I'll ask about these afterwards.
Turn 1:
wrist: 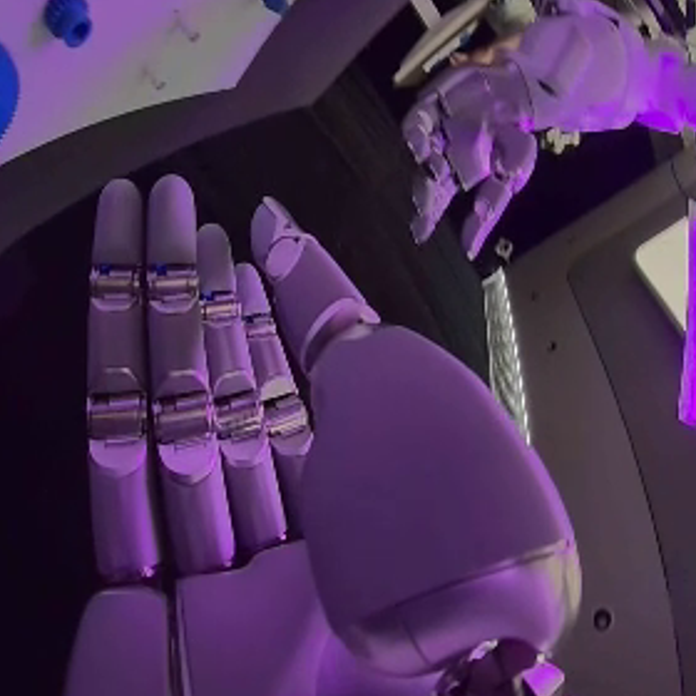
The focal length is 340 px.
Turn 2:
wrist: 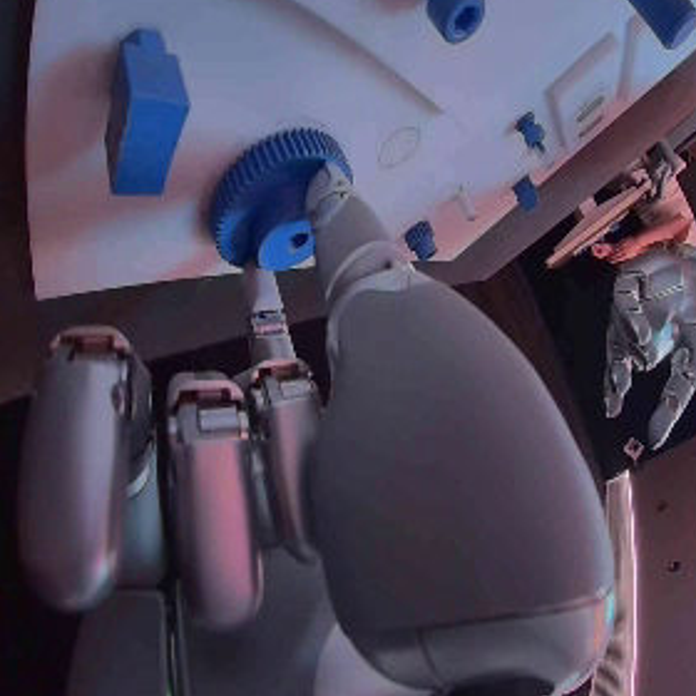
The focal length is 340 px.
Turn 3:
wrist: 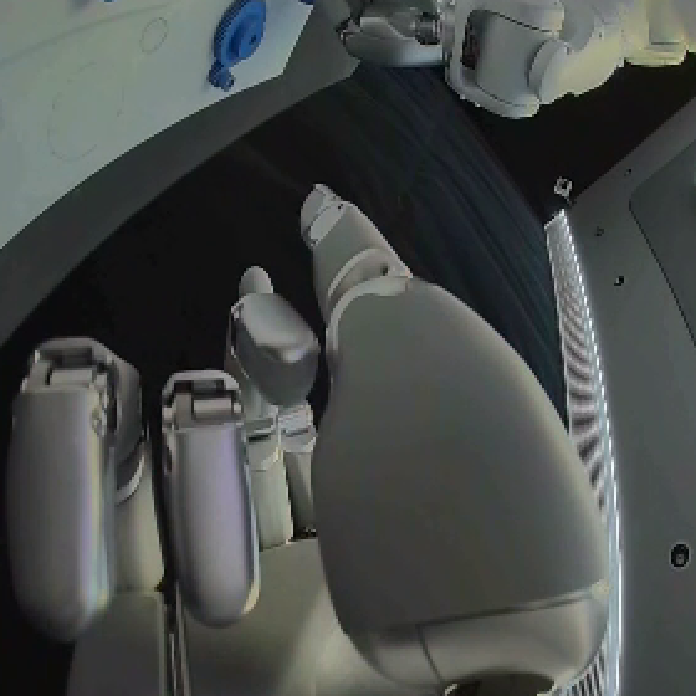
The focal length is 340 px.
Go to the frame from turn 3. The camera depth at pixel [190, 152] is 0.34 metres.
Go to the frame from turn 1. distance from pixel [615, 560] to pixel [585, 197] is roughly 2.67 metres
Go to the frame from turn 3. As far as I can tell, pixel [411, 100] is 1.86 metres from the camera.
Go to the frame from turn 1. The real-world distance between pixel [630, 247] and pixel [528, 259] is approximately 1.00 metres.
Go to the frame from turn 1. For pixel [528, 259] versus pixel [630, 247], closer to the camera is pixel [630, 247].
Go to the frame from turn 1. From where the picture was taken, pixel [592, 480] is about 1.27 metres away.
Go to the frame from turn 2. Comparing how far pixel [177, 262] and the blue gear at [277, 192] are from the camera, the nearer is the blue gear at [277, 192].
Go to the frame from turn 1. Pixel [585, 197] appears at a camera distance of 2.56 metres.
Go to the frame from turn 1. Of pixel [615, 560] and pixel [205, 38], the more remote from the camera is pixel [615, 560].
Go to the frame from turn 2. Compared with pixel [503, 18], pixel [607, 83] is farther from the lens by 0.07 metres.
